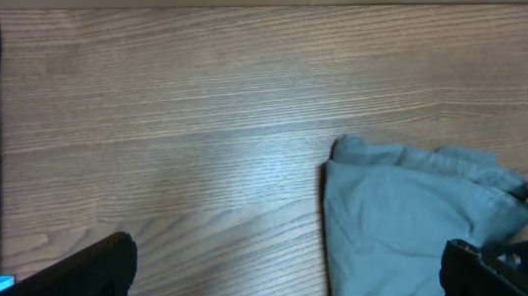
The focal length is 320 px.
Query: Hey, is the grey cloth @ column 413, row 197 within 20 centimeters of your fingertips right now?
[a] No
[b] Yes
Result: [a] No
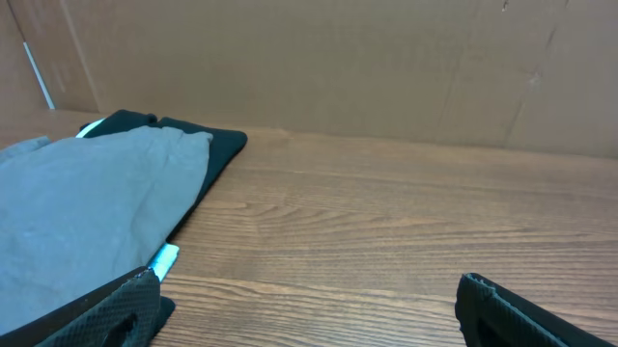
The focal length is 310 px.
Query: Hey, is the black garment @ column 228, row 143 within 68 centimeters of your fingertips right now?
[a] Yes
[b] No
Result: [a] Yes
